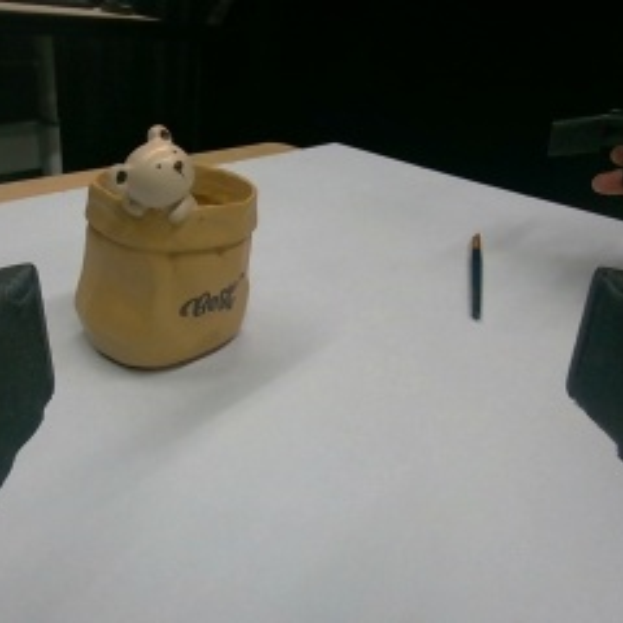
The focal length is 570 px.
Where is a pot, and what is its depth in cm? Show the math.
Position in the image: (162, 279)
Edges: (153, 370), (179, 148)
Apparent span = sqrt((179 - 153)^2 + (370 - 148)^2) = 224 px
Actual span ≈ 9.8 cm
Distance from the camera = focal length * actual span / apparent span = 570 * 9.8 / 224 = 24.9 cm
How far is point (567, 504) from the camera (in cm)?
21.4
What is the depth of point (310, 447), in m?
0.226
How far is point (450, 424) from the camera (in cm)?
25.0
